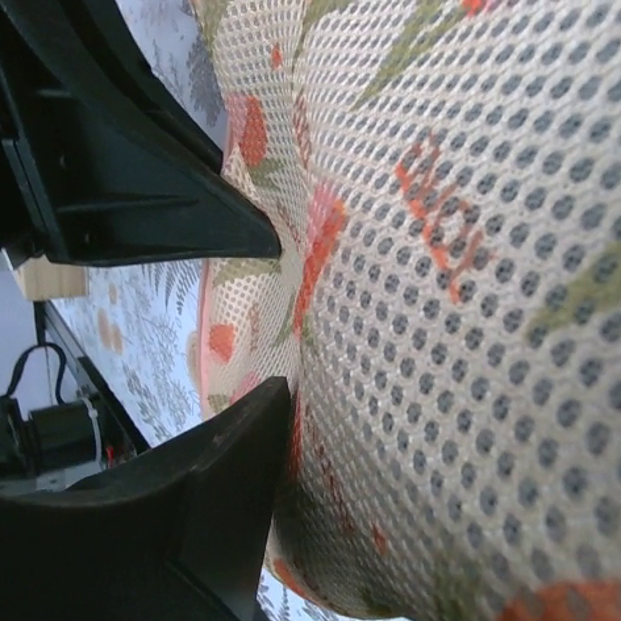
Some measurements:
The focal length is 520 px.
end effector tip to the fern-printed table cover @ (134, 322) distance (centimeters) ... 30.8
